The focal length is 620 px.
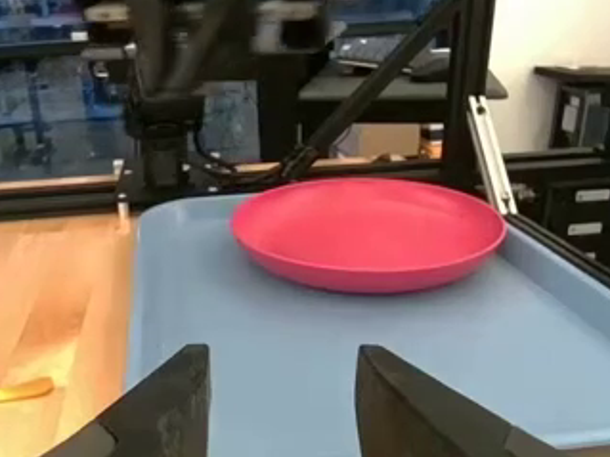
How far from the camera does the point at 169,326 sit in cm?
46.5

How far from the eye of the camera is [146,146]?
71.2 centimetres

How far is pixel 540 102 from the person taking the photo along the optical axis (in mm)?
2935

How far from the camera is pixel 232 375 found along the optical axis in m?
0.405

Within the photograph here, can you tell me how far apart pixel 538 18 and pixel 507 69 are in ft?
0.767

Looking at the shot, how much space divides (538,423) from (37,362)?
32.7 cm

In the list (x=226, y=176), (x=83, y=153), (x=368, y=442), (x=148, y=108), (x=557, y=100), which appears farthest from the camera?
(x=83, y=153)

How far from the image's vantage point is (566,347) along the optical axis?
44.2 cm

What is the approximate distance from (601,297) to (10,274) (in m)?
0.498

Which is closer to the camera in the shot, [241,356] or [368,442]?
[368,442]

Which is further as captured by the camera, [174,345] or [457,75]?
[457,75]

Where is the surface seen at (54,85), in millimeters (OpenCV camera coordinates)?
(-1399, -802, 3343)

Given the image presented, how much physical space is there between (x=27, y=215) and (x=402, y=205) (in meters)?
0.441

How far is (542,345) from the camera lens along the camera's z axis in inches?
17.48

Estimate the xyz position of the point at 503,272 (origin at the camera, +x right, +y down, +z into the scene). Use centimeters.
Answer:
(16.9, 3.9, 55.9)

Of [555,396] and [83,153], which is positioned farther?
[83,153]

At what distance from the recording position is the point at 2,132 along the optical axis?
130.04 inches

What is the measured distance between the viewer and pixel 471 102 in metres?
0.771

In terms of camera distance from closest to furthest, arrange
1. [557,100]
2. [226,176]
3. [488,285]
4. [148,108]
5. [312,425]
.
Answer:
[312,425]
[488,285]
[148,108]
[226,176]
[557,100]

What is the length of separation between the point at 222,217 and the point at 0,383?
340 mm

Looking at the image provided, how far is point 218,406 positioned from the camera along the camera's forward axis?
1.223 feet

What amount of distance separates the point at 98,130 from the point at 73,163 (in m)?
0.236

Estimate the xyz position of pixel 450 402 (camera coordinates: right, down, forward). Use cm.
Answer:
(1.8, 2.2, 8.1)
